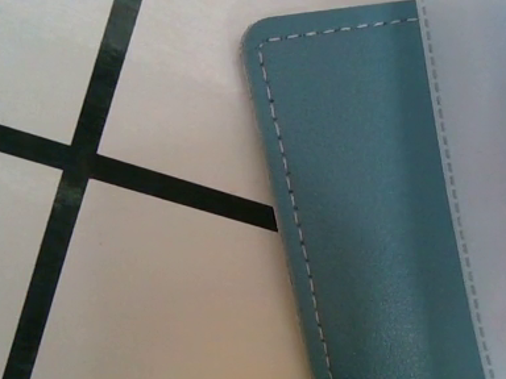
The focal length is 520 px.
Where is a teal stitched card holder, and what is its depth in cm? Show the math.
Location: (337, 75)
Edges: (287, 249), (450, 218)
Apparent size = sqrt((450 - 287)^2 + (249 - 218)^2) = 166 px
Actual size ≈ 2.9 cm
Depth = focal length * actual size / apparent size = 520 * 2.9 / 166 = 9.1 cm
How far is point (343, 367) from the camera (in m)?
0.091
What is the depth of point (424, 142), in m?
0.089
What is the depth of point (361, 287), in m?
0.089
